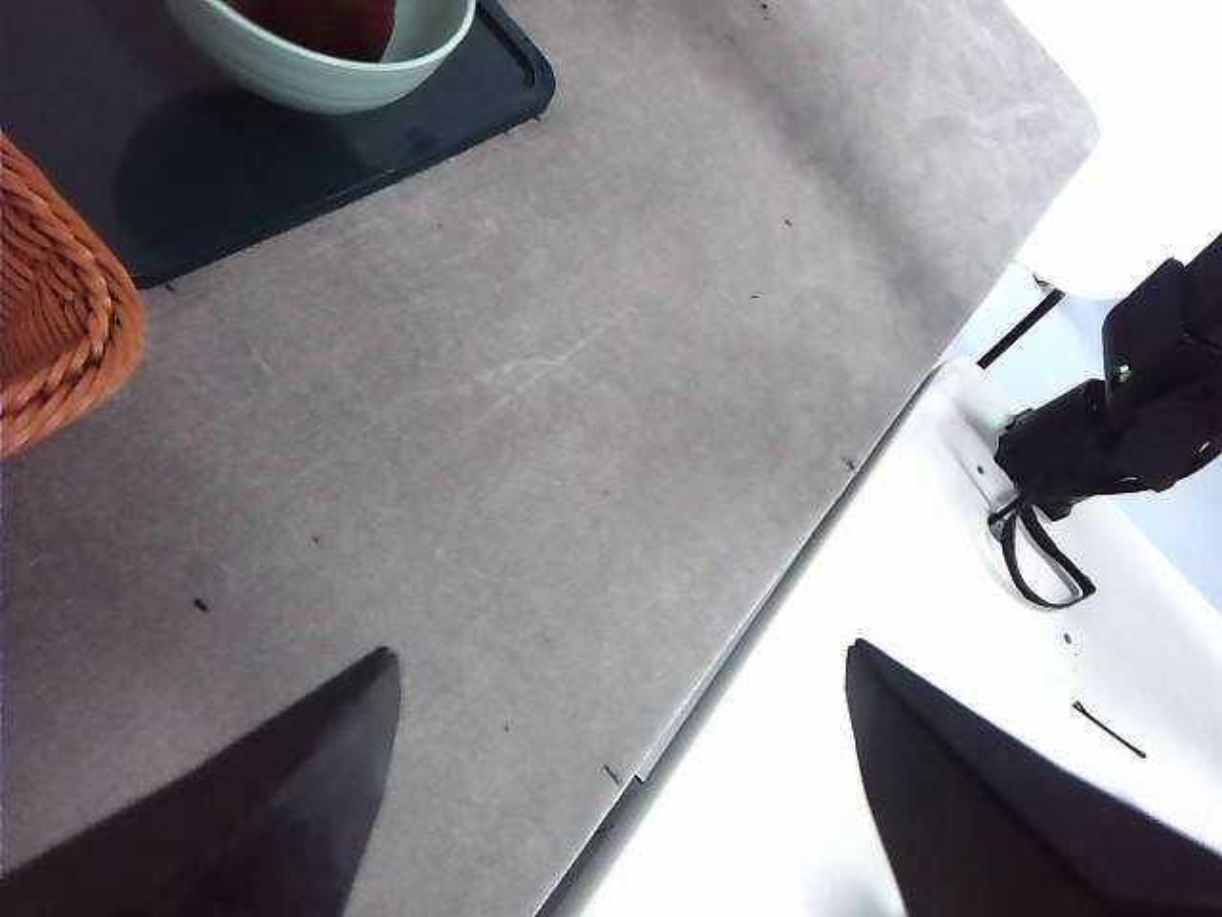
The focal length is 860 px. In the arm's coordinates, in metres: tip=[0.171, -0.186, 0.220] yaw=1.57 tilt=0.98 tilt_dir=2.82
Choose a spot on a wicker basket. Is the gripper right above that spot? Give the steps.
Wicker basket: at (69, 300)
Where the gripper would land: (365, 850)
Gap right in the image ~ -0.116 m
Gap up in the image ~ 0.132 m
Image right, in the arm's axes = (cos(yaw), sin(yaw)) = (cos(1.57), sin(1.57)) = (0.001, 1.000)
Image up, in the arm's axes = (-sin(yaw), cos(yaw)) = (-1.000, 0.001)
Move = gap right * image right + gap up * image up = -0.116 * (0.001, 1.000) + 0.132 * (-1.000, 0.001) = (-0.132, -0.116) m
Goal = tip + move = (0.171, -0.186) + (-0.132, -0.116) = (0.039, -0.302) m
Distance to move = sqrt((-0.132)**2 + (-0.116)**2) = 0.176 m
Lined up (within 0.02 m)? 0.176 >= 0.02, so no
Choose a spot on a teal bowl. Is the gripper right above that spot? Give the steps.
Teal bowl: at (281, 71)
Where the gripper would land: (365, 850)
Gap right in the image ~ -0.080 m
Gap up in the image ~ 0.240 m
Image right, in the arm's axes = (cos(yaw), sin(yaw)) = (cos(1.57), sin(1.57)) = (0.001, 1.000)
Image up, in the arm's axes = (-sin(yaw), cos(yaw)) = (-1.000, 0.001)
Move = gap right * image right + gap up * image up = -0.080 * (0.001, 1.000) + 0.240 * (-1.000, 0.001) = (-0.240, -0.080) m
Goal = tip + move = (0.171, -0.186) + (-0.240, -0.080) = (-0.069, -0.266) m
Distance to move = sqrt((-0.240)**2 + (-0.080)**2) = 0.253 m
Lined up (within 0.02 m)? 0.253 >= 0.02, so no
